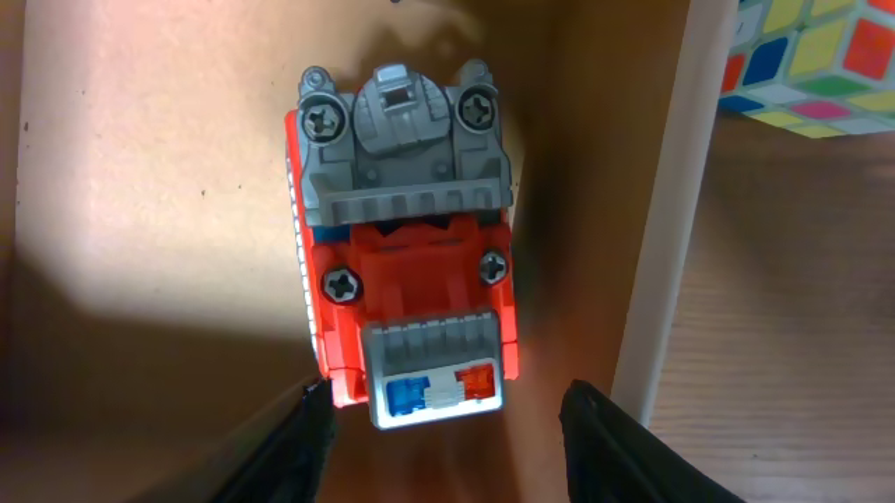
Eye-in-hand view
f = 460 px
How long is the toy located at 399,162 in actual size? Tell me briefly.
I'd say 9.2 cm.

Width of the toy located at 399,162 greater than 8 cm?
no

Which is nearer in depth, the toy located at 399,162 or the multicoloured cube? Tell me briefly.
The toy, it seems.

